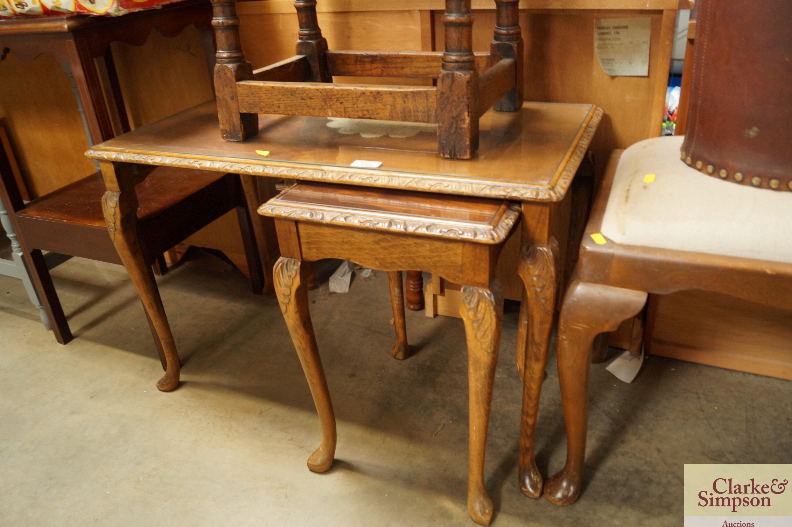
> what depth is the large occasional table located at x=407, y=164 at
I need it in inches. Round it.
49in
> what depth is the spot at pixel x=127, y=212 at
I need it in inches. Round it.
60in
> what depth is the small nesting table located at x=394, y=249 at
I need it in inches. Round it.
46in
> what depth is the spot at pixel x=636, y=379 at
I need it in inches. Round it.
66in
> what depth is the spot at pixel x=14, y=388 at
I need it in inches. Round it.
70in
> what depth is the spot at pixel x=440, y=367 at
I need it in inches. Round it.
69in
